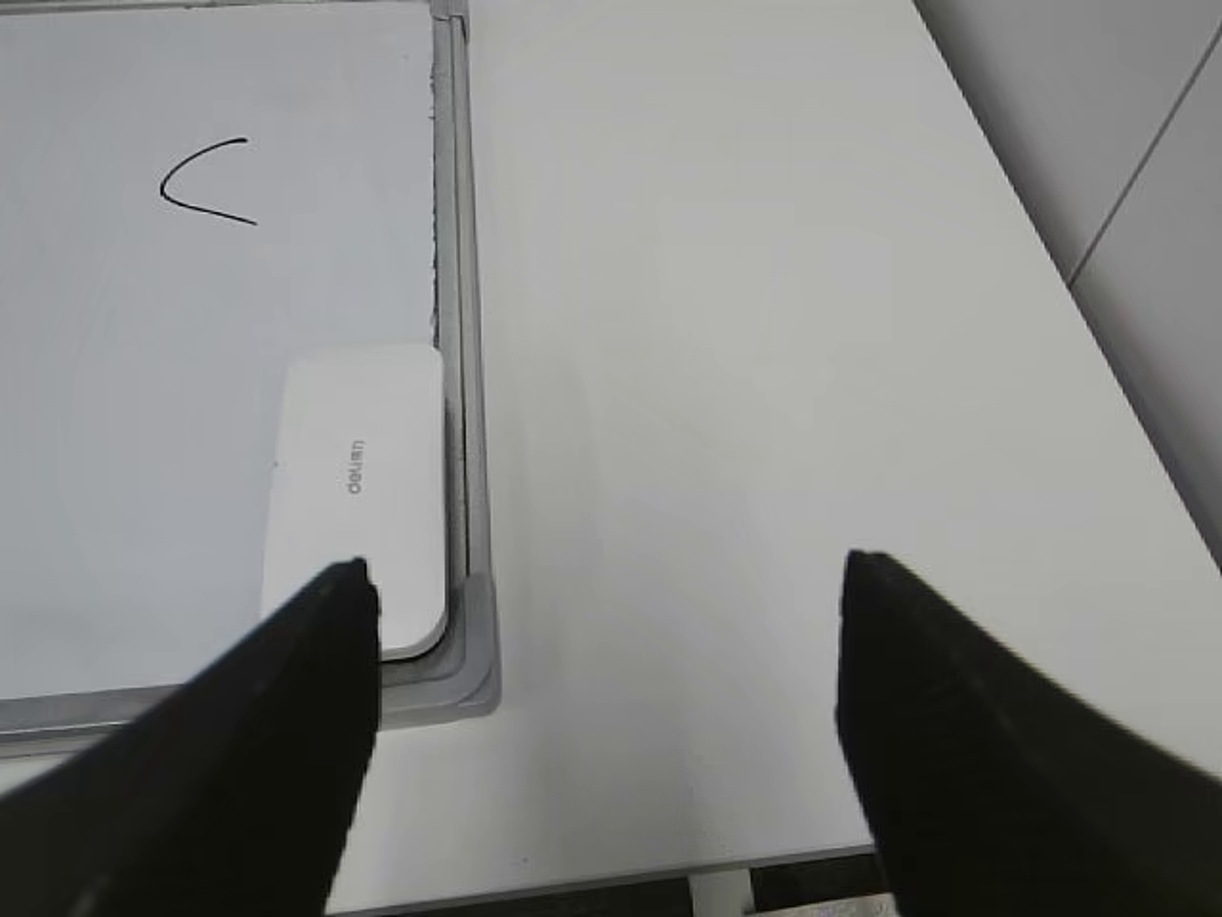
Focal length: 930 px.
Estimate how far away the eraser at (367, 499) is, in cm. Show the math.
True size ≈ 6.0 cm
Edge pixels: (270, 499), (443, 499)
Apparent size = 443 - 270 = 173 px
Distance from the camera = focal length * true size / apparent size = 930 * 6.0 / 173 = 32.3 cm
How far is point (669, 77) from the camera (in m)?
0.552
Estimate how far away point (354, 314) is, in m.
0.424
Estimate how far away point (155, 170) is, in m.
0.477
